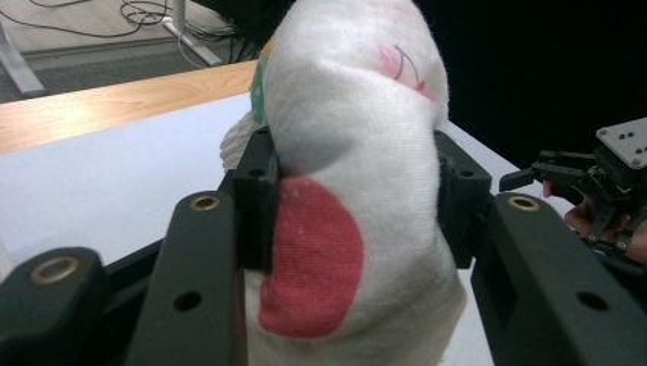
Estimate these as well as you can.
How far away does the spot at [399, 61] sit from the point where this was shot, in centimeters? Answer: around 9.2 centimeters
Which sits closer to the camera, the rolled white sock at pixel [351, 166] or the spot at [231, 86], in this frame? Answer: the rolled white sock at pixel [351, 166]
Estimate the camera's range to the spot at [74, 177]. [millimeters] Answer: around 292 millimeters
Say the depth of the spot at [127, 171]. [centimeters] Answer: around 31.5 centimeters
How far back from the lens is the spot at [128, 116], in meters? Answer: around 0.395 meters
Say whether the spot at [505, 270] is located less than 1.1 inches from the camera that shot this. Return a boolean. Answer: false
